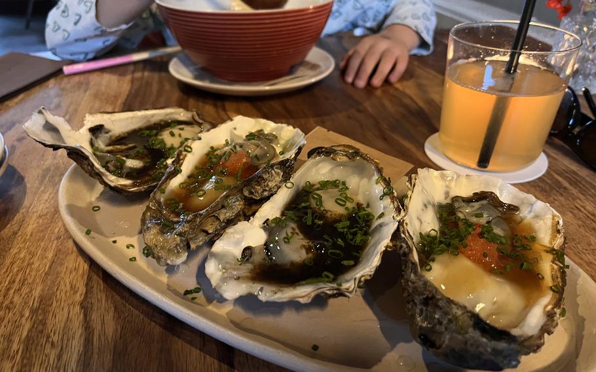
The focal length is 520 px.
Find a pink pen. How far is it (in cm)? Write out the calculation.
Position in the image: (118, 60)
Edge pixels: (63, 71), (181, 48)
Size in the image = √((181 − 63)² + (71 − 48)²) = 120 px
Real size ≈ 11.9 cm
Distance from the camera = focal length × real size ÷ size in the image = 520 × 11.9 ÷ 120 = 51.6 cm
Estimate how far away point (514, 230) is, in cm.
28.3
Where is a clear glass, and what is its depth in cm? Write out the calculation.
Position in the image: (503, 93)
Edge pixels: (467, 165), (537, 23)
Size in the image = √((537 − 467)² + (165 − 23)²) = 158 px
Real size ≈ 10.5 cm
Distance from the camera = focal length × real size ÷ size in the image = 520 × 10.5 ÷ 158 = 34.6 cm
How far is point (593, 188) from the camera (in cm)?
34.6
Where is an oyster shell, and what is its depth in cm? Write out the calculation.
Position in the image: (315, 241)
Edge pixels: (218, 291), (388, 183)
Size in the image = √((388 − 218)² + (291 − 183)²) = 201 px
Real size ≈ 11.0 cm
Distance from the camera = focal length × real size ÷ size in the image = 520 × 11.0 ÷ 201 = 28.5 cm
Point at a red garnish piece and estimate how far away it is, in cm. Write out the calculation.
Position in the image: (482, 251)
Edge pixels: (467, 236), (498, 269)
Size in the image = √((498 − 467)² + (269 − 236)²) = 45 px
Real size ≈ 2.3 cm
Distance from the camera = focal length × real size ÷ size in the image = 520 × 2.3 ÷ 45 = 26.6 cm
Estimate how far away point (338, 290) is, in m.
0.243
